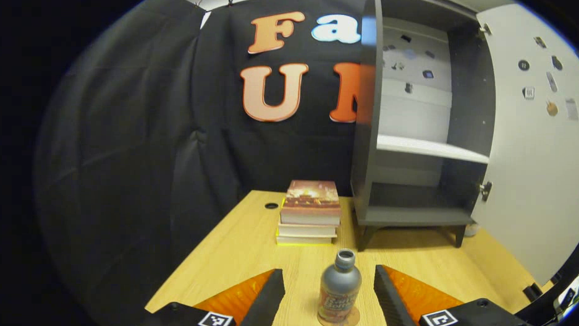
[request] Check if the grey bottle seen at (340, 288) is closer to camera than the surface at (199, 246).
[reply] Yes
[request] From the camera, how far is the spot seen at (343, 325)? Answer in millimeters.
[reply] 246
[request] Need depth of the surface at (261, 123) from the camera. Answer in millimeters.
[reply] 925
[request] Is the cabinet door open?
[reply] Yes, the cabinet door is open.
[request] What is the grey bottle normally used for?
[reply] It is normally used for holding liquid.
[request] How far away does the surface at (464, 185) sit from the point where this was shot? Answer in millimeters.
[reply] 445
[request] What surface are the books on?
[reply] A light wooden table.
